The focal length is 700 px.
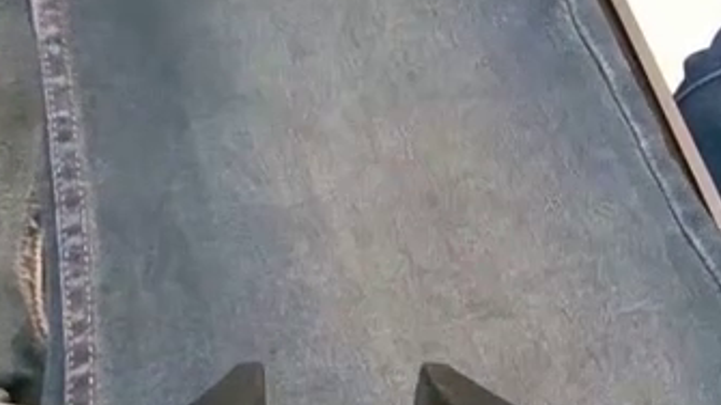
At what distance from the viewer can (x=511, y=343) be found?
0.25 meters

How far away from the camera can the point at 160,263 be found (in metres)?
0.25

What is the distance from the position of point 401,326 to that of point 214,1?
15.7 cm

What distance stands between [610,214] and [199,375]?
15.7cm

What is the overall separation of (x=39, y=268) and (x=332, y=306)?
113 millimetres

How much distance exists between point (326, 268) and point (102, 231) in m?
0.09

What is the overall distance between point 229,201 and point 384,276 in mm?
65

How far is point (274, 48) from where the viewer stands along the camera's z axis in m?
0.29

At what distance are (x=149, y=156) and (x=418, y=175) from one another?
104 mm

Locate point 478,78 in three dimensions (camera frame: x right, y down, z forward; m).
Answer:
(0.045, -0.048, 0.290)

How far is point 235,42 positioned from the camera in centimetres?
29.3

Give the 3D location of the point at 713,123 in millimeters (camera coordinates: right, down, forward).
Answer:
(244, -53, 537)

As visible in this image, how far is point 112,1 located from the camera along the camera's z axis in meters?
0.29

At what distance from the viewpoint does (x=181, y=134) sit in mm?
273

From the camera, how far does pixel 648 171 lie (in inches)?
10.60

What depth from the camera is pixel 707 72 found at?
54.4 cm

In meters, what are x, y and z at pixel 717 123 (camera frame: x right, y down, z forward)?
(0.246, -0.052, 0.534)

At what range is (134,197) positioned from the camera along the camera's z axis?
0.850ft
